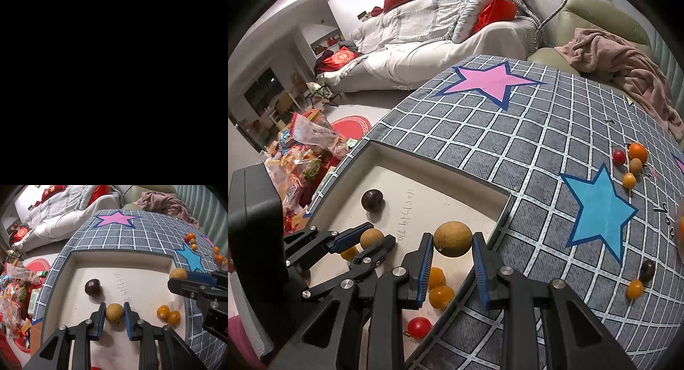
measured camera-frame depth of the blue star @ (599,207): 0.151 m
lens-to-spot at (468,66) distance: 0.363 m
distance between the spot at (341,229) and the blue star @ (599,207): 0.325 m
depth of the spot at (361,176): 0.235 m
